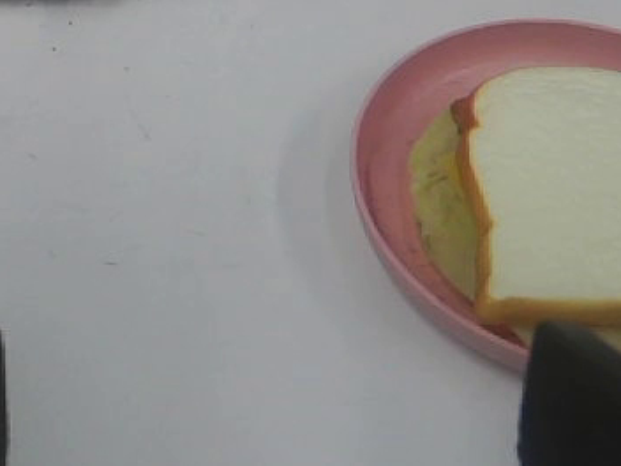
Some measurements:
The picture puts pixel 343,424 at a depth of 36.7 cm.
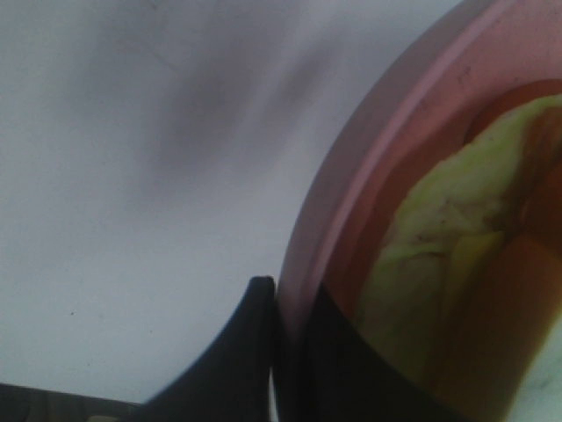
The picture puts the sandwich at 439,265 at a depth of 11.5 cm.
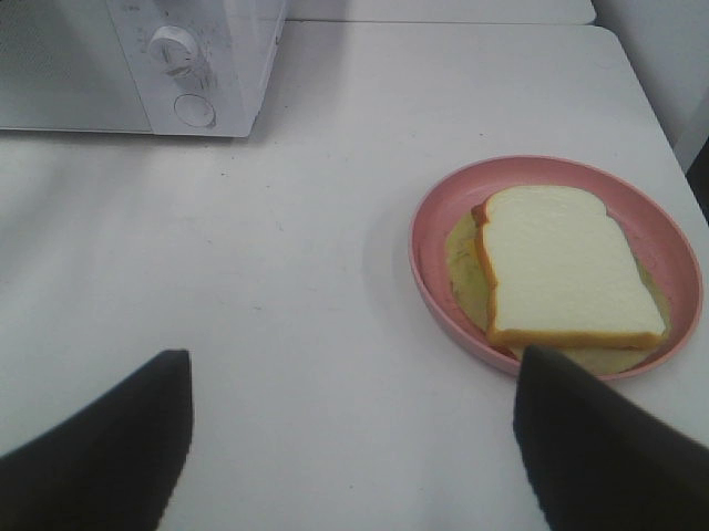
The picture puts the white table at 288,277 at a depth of 43.1 cm.
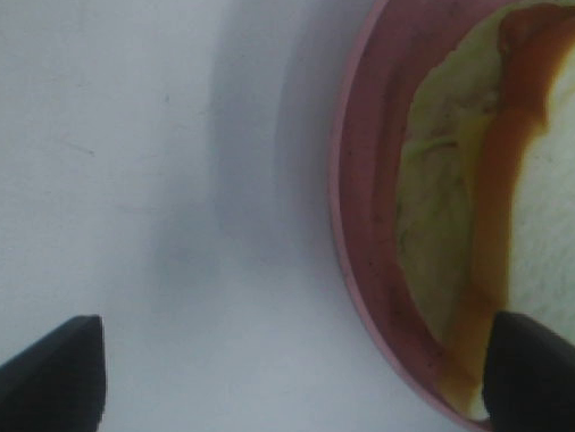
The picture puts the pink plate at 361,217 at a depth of 19.9 cm.
